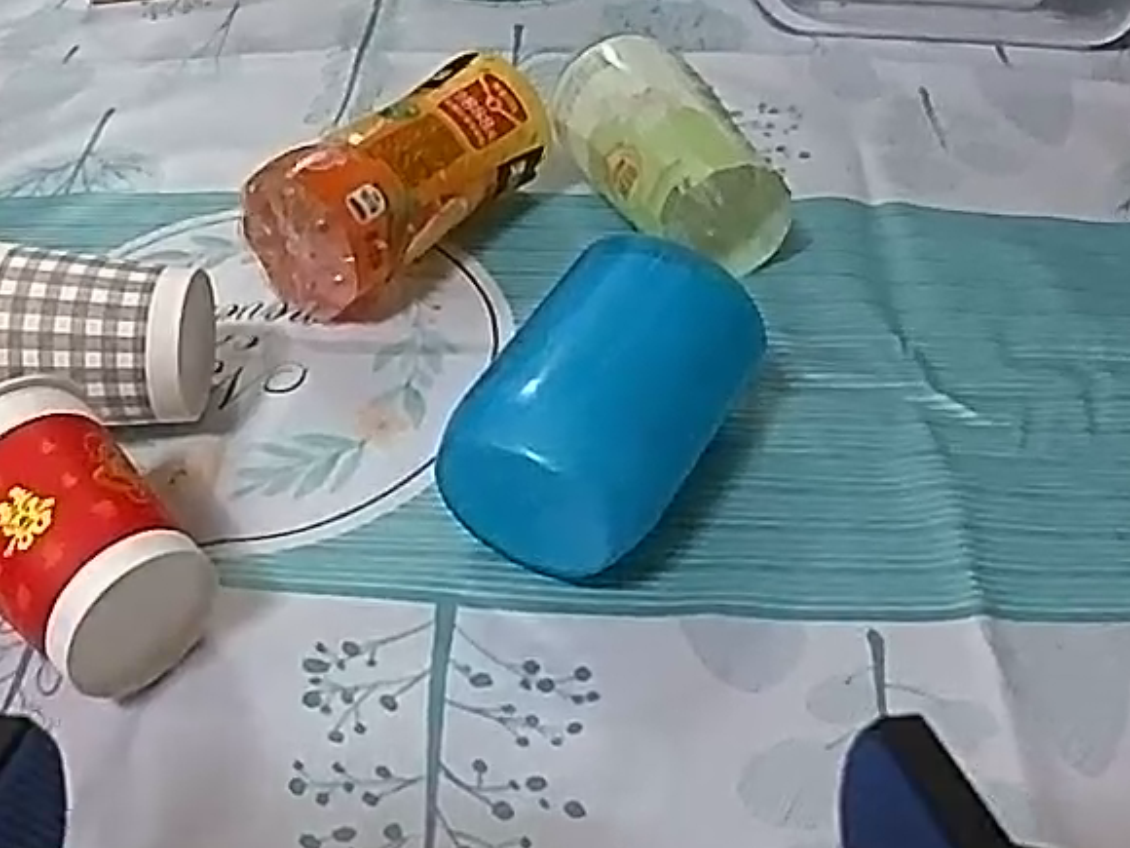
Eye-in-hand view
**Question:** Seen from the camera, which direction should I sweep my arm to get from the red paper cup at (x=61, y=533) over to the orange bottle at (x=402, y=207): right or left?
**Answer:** Right.

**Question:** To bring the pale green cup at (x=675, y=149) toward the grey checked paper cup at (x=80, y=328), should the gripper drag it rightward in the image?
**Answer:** No.

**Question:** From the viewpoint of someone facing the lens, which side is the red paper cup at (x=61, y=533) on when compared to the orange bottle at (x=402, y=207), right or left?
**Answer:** Right.

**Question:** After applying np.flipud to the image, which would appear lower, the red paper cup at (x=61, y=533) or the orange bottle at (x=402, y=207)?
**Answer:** The orange bottle.

